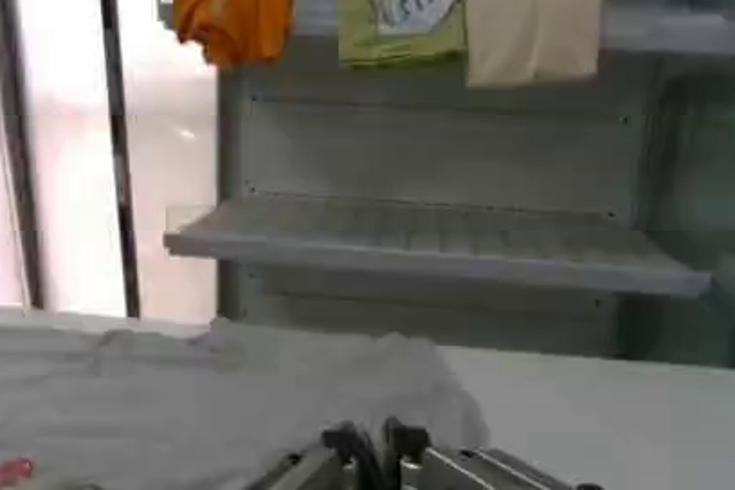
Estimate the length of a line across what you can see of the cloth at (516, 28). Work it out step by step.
Physical size: about 18.9 cm
Edge pixels: (467, 28), (598, 28)
Size in pixels = 598 - 467 = 131 px
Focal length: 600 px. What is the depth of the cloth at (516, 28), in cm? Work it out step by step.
Depth = focal length * physical size / size in pixels = 600 * 18.9 / 131 = 86.6 cm
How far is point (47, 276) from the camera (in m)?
1.79
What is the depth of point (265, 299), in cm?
142.7
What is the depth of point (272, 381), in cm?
40.9
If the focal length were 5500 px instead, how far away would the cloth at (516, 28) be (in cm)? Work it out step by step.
Depth = focal length * physical size / size in pixels = 5500 * 18.9 / 131 = 793.5 cm
